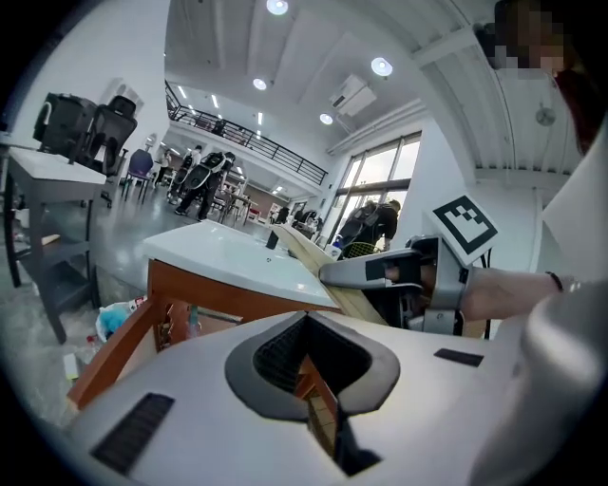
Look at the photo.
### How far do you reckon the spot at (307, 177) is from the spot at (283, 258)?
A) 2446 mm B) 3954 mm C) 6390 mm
C) 6390 mm

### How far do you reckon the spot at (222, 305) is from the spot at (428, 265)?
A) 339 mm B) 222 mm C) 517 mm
A) 339 mm

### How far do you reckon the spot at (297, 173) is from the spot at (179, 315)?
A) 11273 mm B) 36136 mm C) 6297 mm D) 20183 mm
C) 6297 mm

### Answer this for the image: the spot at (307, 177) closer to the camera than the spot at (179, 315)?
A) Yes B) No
B) No

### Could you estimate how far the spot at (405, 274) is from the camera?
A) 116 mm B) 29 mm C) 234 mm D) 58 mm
A) 116 mm

